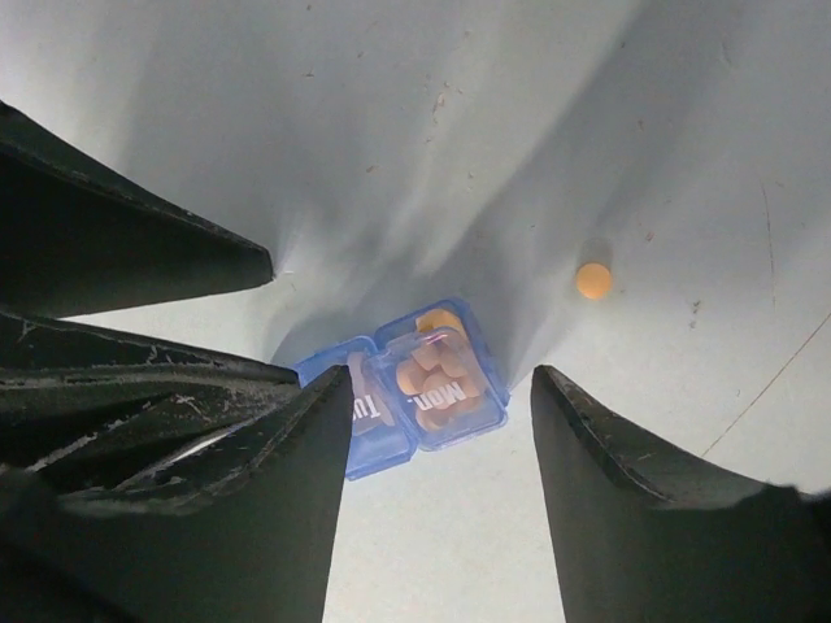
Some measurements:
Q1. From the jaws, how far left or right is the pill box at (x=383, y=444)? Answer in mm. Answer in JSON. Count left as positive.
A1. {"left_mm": 17}

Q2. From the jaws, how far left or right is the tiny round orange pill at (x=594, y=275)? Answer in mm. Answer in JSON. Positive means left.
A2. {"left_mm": -45}

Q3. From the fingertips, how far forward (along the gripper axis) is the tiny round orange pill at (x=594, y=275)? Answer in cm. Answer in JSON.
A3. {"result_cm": 3.1}

